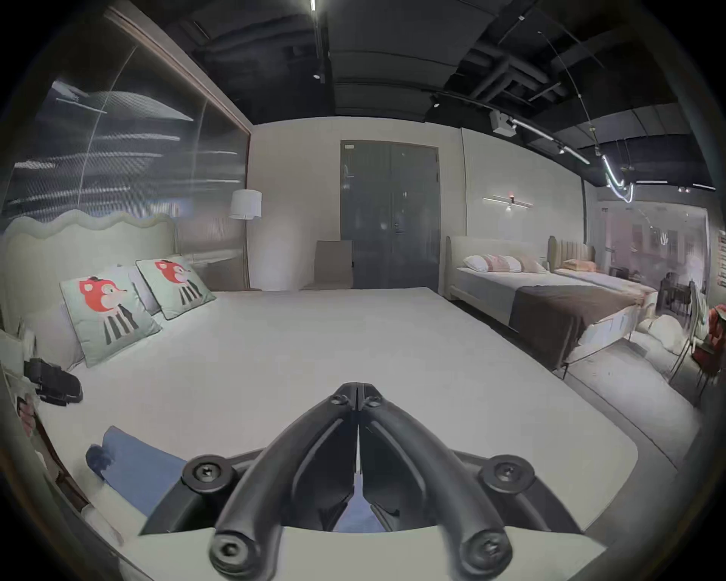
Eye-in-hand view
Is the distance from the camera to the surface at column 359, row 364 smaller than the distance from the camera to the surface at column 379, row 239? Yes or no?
yes
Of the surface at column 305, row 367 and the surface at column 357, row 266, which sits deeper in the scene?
the surface at column 357, row 266
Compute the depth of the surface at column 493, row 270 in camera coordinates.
roughly 8.1 feet
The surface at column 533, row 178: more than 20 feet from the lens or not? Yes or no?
no
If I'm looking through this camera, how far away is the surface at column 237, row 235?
roughly 8.2 feet
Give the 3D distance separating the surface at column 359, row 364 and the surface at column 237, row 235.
roughly 8.9 feet
